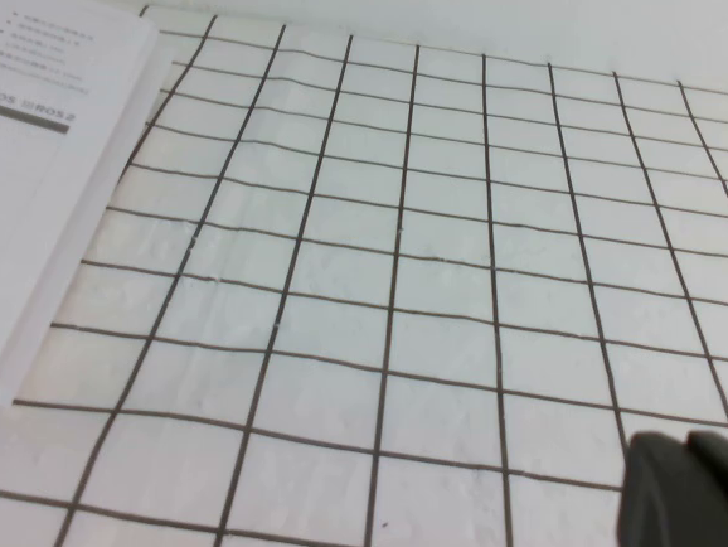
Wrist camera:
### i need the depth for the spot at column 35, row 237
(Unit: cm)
The camera is 32.8 centimeters from the spot at column 35, row 237.

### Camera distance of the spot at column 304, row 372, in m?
I'd say 0.309 meters.

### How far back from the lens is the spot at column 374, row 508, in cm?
26.7 centimeters, roughly.

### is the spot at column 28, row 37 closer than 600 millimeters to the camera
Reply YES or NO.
YES

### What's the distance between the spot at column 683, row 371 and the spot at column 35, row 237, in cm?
It comes to 28.7 centimeters.

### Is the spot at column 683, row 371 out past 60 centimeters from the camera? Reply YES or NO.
NO

